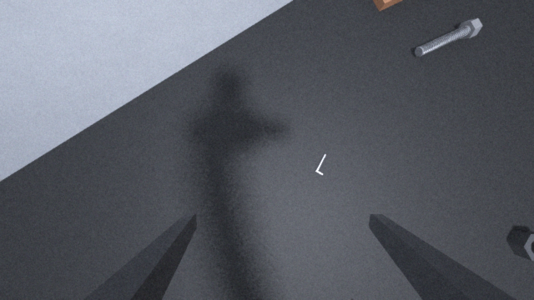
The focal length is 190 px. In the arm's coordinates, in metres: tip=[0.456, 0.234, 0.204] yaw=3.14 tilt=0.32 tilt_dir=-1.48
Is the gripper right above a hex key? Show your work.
Hex key: pixel (320, 164)
Where the gripper would land: (274, 182)
Error right in the image ≈ 0.076 m
Error up in the image ≈ 0.029 m
Image right, in the arm's axes = (cos(yaw), sin(yaw)) = (cos(3.14), sin(3.14)) = (-1.000, 0.002)
Image up, in the arm's axes = (-sin(yaw), cos(yaw)) = (-0.002, -1.000)
Move = error right * image right + error up * image up = 0.076 * (-1.000, 0.002) + 0.029 * (-0.002, -1.000) = (-0.076, -0.029) m
New position = tip + move = (0.456, 0.234) + (-0.076, -0.029) = (0.380, 0.205) m
Length of the move = sqrt((-0.076)^2 + (-0.029)^2) = 0.081 m
Lined up (within 0.02 m)? 0.081 >= 0.02, so no
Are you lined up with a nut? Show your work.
Nut: pixel (522, 243)
Where the gripper would land: (274, 182)
Error right in the image ≈ 0.370 m
Error up in the image ≈ -0.088 m
Image right, in the arm's axes = (cos(yaw), sin(yaw)) = (cos(3.14), sin(3.14)) = (-1.000, 0.002)
Image up, in the arm's axes = (-sin(yaw), cos(yaw)) = (-0.002, -1.000)
Move = error right * image right + error up * image up = 0.370 * (-1.000, 0.002) + (-0.088) * (-0.002, -1.000) = (-0.370, 0.089) m
New position = tip + move = (0.456, 0.234) + (-0.370, 0.089) = (0.086, 0.323) m
Length of the move = sqrt((-0.370)^2 + 0.089^2) = 0.381 m
Lined up (within 0.02 m)? 0.381 >= 0.02, so no
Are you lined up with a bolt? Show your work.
Bolt: pixel (462, 32)
Where the gripper would land: (274, 182)
Error right in the image ≈ 0.308 m
Error up in the image ≈ 0.244 m
Image right, in the arm's axes = (cos(yaw), sin(yaw)) = (cos(3.14), sin(3.14)) = (-1.000, 0.002)
Image up, in the arm's axes = (-sin(yaw), cos(yaw)) = (-0.002, -1.000)
Move = error right * image right + error up * image up = 0.308 * (-1.000, 0.002) + 0.244 * (-0.002, -1.000) = (-0.308, -0.243) m
New position = tip + move = (0.456, 0.234) + (-0.308, -0.243) = (0.148, -0.009) m
Length of the move = sqrt((-0.308)^2 + (-0.243)^2) = 0.392 m
Lined up (within 0.02 m)? 0.392 >= 0.02, so no
